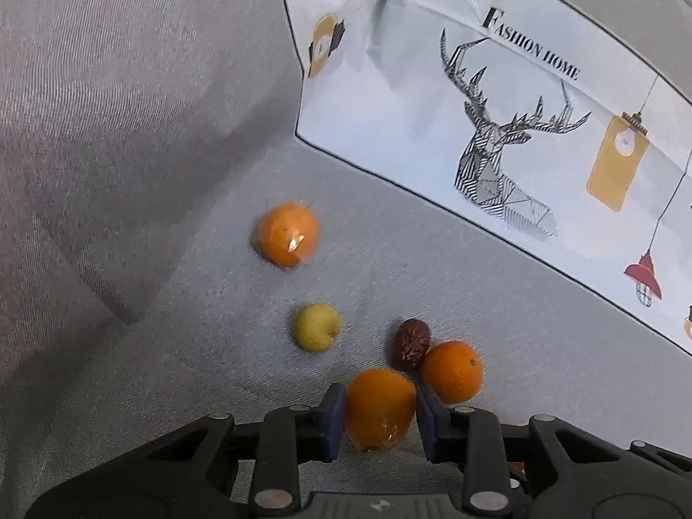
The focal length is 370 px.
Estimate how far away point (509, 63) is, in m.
0.322
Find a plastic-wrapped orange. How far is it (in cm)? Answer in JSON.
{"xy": [289, 233], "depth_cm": 20.8}
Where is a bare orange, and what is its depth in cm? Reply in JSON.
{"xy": [453, 373], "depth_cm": 20.1}
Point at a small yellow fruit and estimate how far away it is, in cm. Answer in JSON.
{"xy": [319, 324], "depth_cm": 19.5}
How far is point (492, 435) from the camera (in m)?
0.088
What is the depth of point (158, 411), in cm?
15.6
